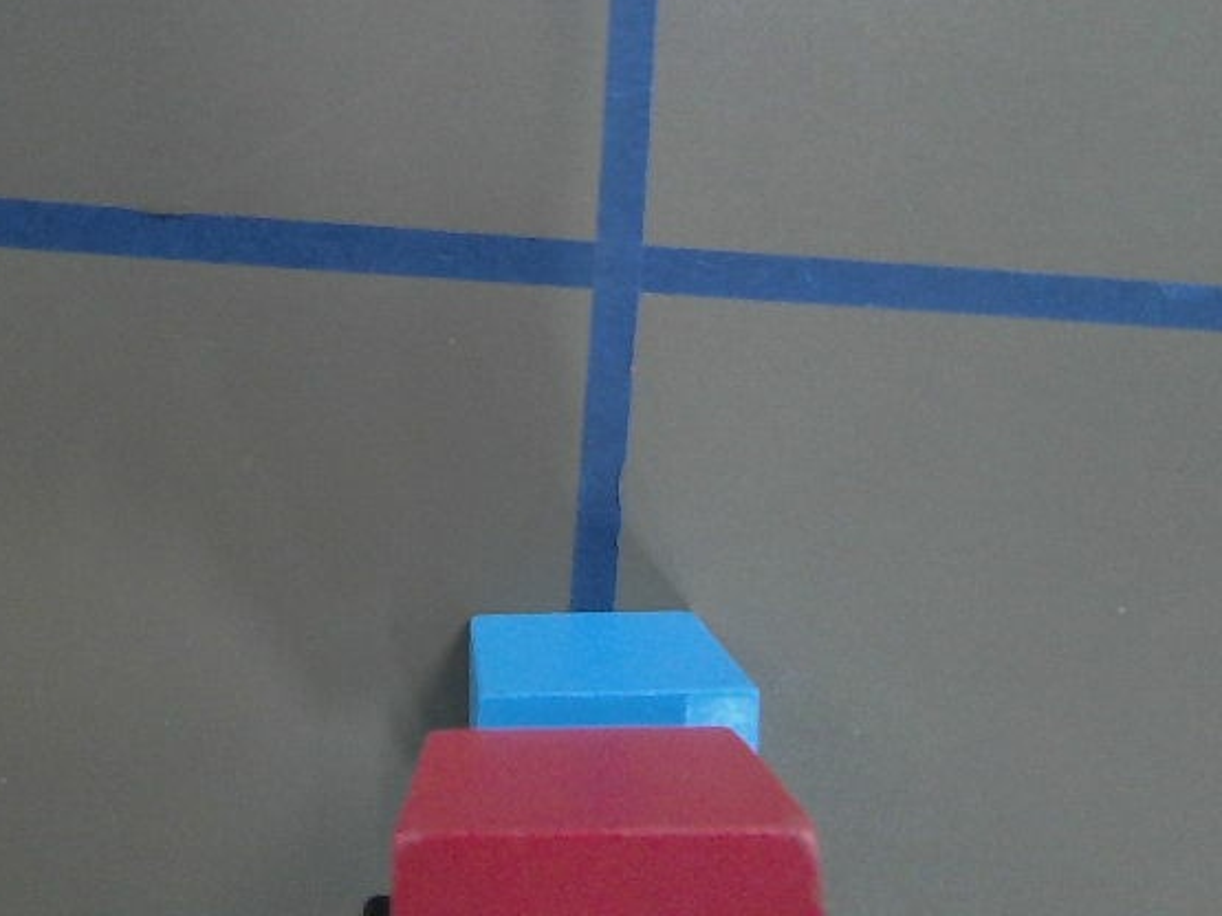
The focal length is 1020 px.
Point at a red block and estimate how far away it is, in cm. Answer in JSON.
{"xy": [525, 822], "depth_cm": 12.5}
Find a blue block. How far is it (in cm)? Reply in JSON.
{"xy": [696, 674], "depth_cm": 18.2}
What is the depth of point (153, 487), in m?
0.21
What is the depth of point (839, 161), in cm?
21.5
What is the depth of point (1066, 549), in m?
0.23
